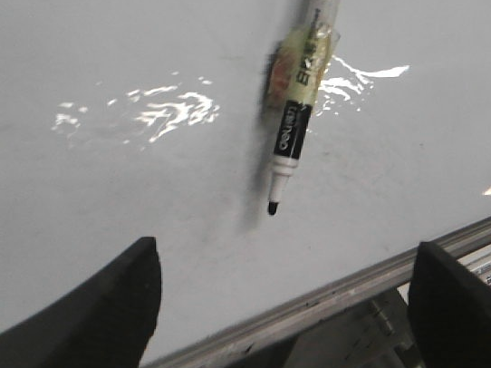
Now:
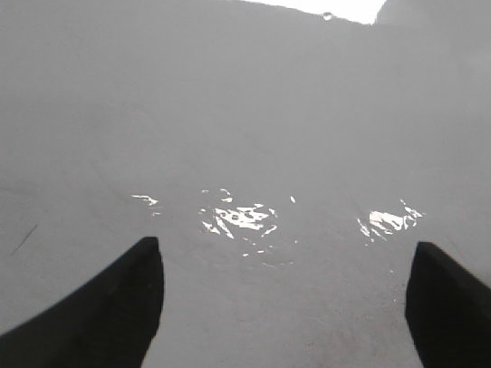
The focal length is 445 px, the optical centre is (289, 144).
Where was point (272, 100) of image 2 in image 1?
out of view
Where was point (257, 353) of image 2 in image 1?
[126, 231]
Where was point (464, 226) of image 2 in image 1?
[360, 41]
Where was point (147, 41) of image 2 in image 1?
out of view
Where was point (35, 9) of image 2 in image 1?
out of view
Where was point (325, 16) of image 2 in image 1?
out of view
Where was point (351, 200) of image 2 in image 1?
[210, 28]
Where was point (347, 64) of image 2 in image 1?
out of view
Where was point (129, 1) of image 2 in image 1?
out of view
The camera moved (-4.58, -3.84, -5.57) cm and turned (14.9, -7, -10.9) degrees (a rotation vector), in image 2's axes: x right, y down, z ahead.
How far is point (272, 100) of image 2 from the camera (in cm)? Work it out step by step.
Same point in image 1: out of view, so can't triangulate
Depth: about 27.1 cm
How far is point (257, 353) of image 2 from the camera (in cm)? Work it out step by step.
Same point in image 1: (126, 231)
Lens distortion: small
Without the rotation = (126, 231) rotated by (-14.9, 7, 10.9) degrees = (150, 324)
Shift in x = 150 - 257 = -107 px
Pixels from centre = 150 - 289 = -139 px
Depth = (focal length * move right - pixels from centre * move ahead) / shift = (445 * (-4.58) - (-139) * (-5.57)) / (-107) = (-2038.1 - 774.23) / (-107) = -2812.33 / (-107) = 26.3 cm
